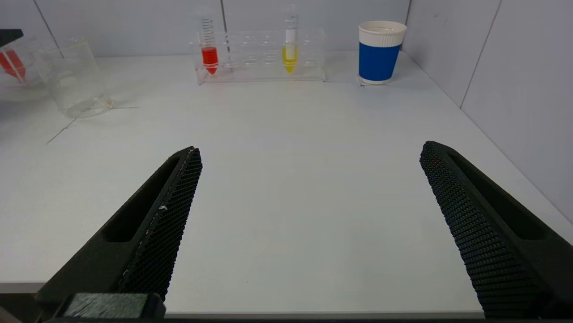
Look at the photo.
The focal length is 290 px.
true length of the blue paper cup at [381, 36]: 109 millimetres
